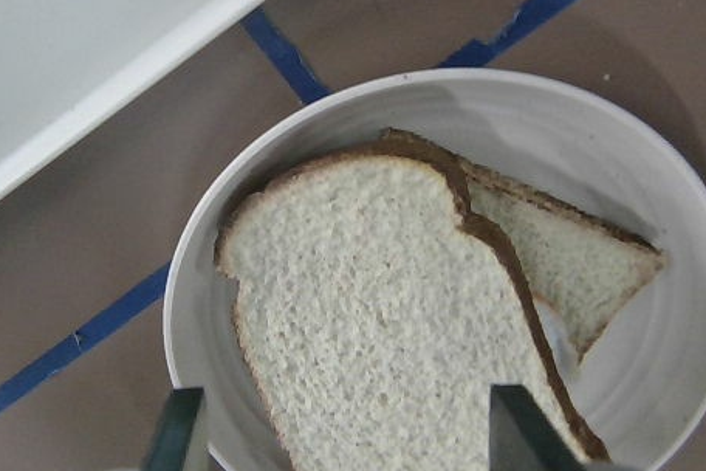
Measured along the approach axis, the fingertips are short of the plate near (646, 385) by 10.5 cm.
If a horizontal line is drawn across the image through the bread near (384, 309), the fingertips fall below it.
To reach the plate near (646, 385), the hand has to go right.
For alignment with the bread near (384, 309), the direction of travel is right.
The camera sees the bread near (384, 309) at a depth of 24.0 cm.
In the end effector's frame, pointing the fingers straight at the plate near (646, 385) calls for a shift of 12.0 cm to the right and 3.7 cm down.
